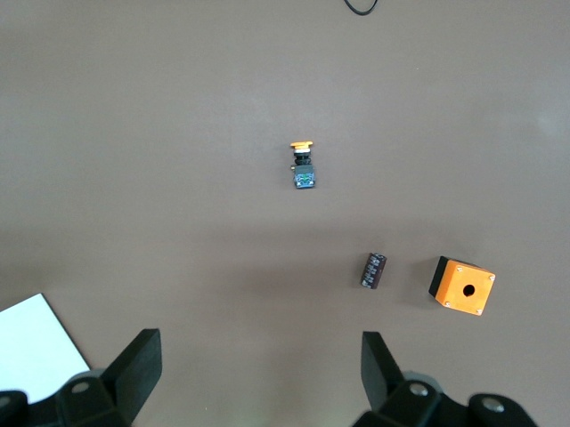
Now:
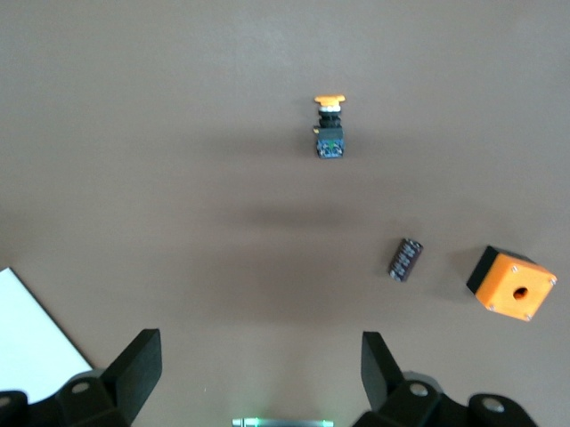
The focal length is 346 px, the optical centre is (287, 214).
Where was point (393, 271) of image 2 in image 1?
[364, 281]
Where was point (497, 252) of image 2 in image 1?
[447, 259]
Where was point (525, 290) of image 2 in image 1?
[471, 287]
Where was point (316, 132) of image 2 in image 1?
[293, 168]
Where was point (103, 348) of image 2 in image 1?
hidden
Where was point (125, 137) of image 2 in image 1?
[146, 179]
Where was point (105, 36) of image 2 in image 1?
[136, 107]
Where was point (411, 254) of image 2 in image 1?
[377, 264]
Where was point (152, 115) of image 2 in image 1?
[168, 161]
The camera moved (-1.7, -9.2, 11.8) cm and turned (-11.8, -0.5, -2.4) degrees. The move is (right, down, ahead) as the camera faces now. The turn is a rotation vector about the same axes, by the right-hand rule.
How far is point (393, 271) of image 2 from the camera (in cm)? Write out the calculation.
In image 1: (364, 281)
Lens distortion: small
Without the rotation = (364, 281) rotated by (11.8, 0.5, 2.4) degrees = (364, 212)
Parallax in y = 212 − 271 = -59 px
Pixels from centre = 212 − 214 = -2 px
Depth = (focal length × move down − pixels from centre × move ahead) ÷ parallax = (346 × (-9.2) − (-2) × 11.8) ÷ (-59) = (-3183.2 − (-23.6)) ÷ (-59) = -3159.6 ÷ (-59) = 53.6 cm
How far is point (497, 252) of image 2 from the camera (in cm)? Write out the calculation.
In image 1: (447, 259)
Lens distortion: small
Without the rotation = (447, 259) rotated by (11.8, 0.5, 2.4) degrees = (449, 194)
Parallax in y = 194 − 252 = -58 px
Pixels from centre = 194 − 214 = -20 px
Depth = (focal length × move down − pixels from centre × move ahead) ÷ parallax = (346 × (-9.2) − (-20) × 11.8) ÷ (-58) = (-3183.2 − (-236)) ÷ (-58) = -2947.2 ÷ (-58) = 50.8 cm
